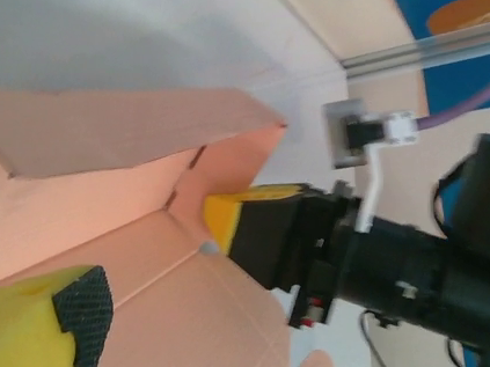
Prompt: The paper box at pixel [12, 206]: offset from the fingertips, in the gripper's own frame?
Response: Left: 0.121 metres, down: 0.038 metres, forward: 0.077 metres

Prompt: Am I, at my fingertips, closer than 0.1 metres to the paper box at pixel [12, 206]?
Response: No

